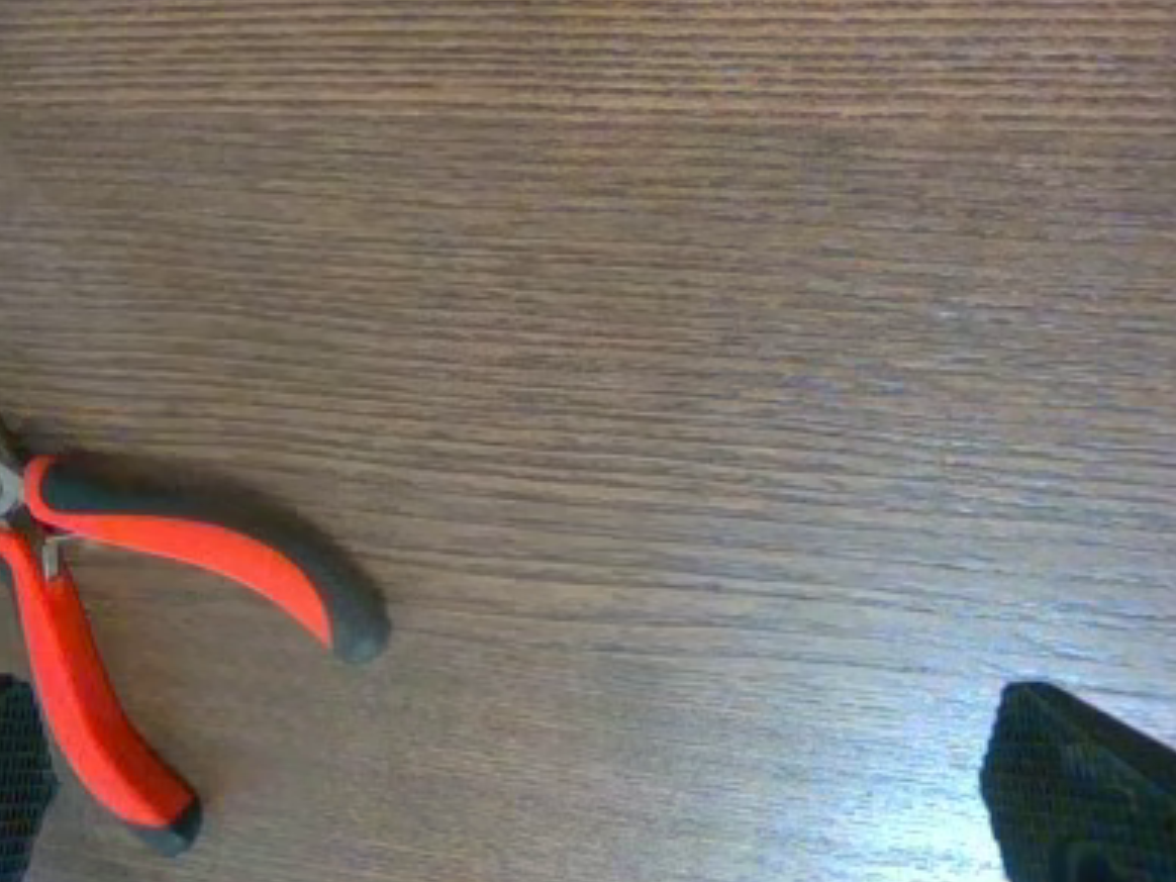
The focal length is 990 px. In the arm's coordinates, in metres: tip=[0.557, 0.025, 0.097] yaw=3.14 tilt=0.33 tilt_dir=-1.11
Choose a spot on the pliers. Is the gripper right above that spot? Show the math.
Pliers: at (46, 501)
Spot straight below the gripper: (587, 473)
Gap right in the picture ≈ -0.112 m
Gap up in the picture ≈ -0.008 m
Picture right, in the arm's axes = (cos(yaw), sin(yaw)) = (cos(3.14), sin(3.14)) = (-1.000, 0.002)
Picture up, in the arm's axes = (-sin(yaw), cos(yaw)) = (-0.002, -1.000)
Move = gap right * picture right + gap up * picture up = -0.112 * (-1.000, 0.002) + (-0.008) * (-0.002, -1.000) = (0.112, 0.008) m
Target = tip + move = (0.557, 0.025) + (0.112, 0.008) = (0.669, 0.033) m
Distance to move = sqrt(0.112^2 + 0.008^2) = 0.112 m
Lined up (within 0.02 m)? 0.112 >= 0.02, so no
